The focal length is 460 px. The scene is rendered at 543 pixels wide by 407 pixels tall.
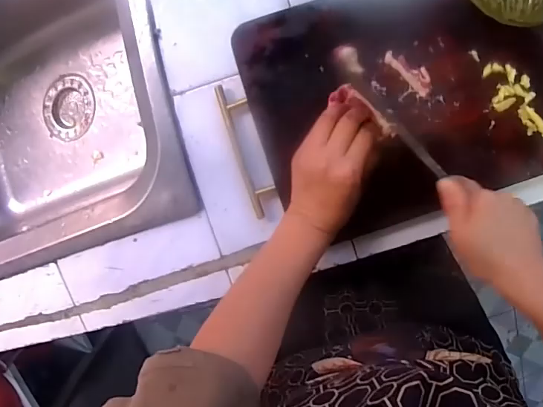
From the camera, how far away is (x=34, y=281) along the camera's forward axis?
570 mm

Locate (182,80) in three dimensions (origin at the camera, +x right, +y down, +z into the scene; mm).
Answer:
(-105, -134, 497)

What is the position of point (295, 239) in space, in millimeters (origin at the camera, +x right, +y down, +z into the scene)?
(23, 34, 431)

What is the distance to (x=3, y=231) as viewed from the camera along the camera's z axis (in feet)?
2.10

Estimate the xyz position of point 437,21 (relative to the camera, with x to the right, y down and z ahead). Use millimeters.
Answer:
(165, -195, 435)

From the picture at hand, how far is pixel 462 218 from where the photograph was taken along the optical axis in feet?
1.23

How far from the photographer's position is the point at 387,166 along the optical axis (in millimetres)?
545

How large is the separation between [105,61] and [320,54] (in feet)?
1.40

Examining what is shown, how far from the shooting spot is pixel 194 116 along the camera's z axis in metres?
0.50

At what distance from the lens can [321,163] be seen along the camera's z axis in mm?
429

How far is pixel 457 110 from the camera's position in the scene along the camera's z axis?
45.4 centimetres

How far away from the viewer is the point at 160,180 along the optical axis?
51.1 cm

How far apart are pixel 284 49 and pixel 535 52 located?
0.905 feet

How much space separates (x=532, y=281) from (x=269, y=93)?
318mm

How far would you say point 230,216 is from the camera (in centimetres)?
52.4
